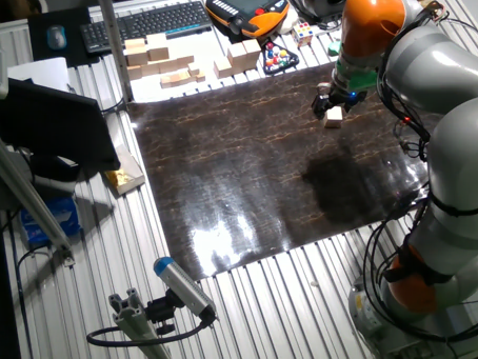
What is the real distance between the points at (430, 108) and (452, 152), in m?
0.17
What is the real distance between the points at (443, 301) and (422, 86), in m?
0.43
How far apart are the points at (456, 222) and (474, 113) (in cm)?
21.1
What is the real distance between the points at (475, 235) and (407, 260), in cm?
15.4
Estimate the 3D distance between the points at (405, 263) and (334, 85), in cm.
48.4
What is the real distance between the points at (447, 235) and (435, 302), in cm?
16.7
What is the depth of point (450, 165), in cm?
72.7
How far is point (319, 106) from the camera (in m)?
1.25
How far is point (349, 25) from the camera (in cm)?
100.0
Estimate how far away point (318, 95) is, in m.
1.24
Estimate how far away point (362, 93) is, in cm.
127.0
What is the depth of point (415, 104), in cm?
87.2
